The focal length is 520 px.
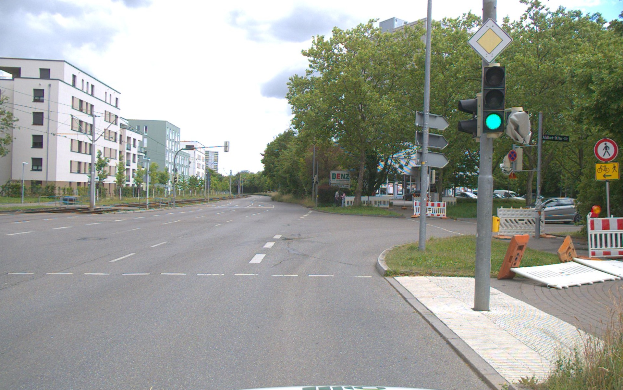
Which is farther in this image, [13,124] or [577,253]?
[13,124]

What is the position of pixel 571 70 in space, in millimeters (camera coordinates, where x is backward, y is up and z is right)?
(-18724, 4125, 9101)

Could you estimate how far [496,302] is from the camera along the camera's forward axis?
7.37 metres

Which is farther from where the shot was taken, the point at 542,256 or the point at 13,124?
the point at 13,124

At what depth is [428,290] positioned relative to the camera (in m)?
8.34

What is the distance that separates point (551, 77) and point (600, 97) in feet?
52.5

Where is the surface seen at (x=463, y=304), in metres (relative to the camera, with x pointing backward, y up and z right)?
(-7.20, -1.47, 2.02)

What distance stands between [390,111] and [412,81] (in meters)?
5.01

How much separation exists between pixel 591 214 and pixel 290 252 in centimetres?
1168

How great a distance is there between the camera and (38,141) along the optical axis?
69116mm

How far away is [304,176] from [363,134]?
14763 millimetres

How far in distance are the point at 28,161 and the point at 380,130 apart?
2040 inches

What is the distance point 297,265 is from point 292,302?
374 cm

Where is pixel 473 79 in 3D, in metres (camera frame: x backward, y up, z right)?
(-35.97, 7.31, 10.81)

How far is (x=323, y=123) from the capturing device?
4158 cm

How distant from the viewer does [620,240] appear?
1682 cm

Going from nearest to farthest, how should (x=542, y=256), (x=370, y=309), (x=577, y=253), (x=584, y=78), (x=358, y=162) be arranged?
(x=370, y=309)
(x=577, y=253)
(x=542, y=256)
(x=584, y=78)
(x=358, y=162)

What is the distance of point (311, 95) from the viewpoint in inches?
1805

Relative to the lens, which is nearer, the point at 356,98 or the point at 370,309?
the point at 370,309

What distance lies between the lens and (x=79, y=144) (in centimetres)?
7636

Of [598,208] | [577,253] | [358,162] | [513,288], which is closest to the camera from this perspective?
[513,288]

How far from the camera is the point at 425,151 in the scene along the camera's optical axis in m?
13.0

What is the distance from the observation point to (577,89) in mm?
19501
